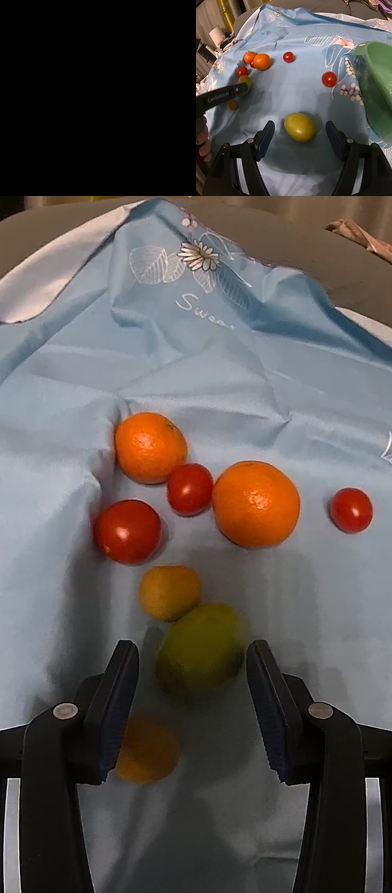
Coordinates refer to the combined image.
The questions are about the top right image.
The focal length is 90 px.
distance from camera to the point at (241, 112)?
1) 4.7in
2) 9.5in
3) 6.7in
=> 3
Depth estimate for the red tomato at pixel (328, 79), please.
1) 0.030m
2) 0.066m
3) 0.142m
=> 3
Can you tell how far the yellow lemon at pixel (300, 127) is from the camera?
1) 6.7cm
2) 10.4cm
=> 2
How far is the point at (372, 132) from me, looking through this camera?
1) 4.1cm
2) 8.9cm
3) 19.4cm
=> 2
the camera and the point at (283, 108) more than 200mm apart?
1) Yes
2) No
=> 2
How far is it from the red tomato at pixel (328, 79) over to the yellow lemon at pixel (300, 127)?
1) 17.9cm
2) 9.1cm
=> 2
